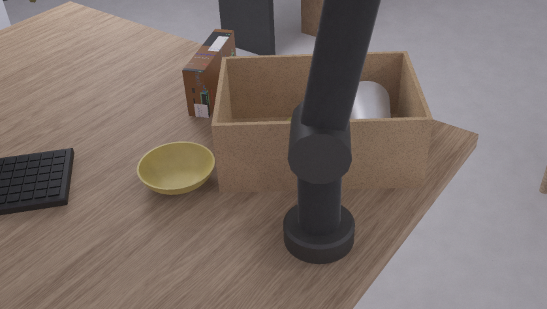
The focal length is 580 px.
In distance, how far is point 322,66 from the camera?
1.967ft

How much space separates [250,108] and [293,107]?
7.4 cm

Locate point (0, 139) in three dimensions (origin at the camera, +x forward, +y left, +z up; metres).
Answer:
(0.999, 0.467, 0.025)

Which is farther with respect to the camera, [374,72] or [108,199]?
[374,72]

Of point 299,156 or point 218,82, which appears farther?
point 218,82

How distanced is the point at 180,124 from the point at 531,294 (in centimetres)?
106.4

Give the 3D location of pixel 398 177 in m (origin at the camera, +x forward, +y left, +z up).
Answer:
(0.848, -0.181, -0.034)

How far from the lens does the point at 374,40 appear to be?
8.926ft

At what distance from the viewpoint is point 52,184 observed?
87.0 centimetres

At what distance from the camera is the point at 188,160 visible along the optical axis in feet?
3.013

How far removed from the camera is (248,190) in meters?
0.864

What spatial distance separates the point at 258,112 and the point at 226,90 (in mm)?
97

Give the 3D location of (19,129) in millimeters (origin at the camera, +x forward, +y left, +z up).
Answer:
(1023, 445, 44)

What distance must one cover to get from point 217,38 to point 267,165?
34.0 cm

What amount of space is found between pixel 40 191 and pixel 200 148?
0.799 ft

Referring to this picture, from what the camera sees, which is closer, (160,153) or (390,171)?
(390,171)

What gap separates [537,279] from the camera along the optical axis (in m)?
1.562

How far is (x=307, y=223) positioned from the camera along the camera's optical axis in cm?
73.4

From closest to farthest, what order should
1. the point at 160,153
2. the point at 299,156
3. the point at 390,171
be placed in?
1. the point at 299,156
2. the point at 390,171
3. the point at 160,153

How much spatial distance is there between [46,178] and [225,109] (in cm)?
29.0

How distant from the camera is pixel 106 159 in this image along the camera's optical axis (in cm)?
94.3

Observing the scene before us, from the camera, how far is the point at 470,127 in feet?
7.006

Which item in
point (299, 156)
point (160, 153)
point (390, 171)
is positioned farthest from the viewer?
point (160, 153)
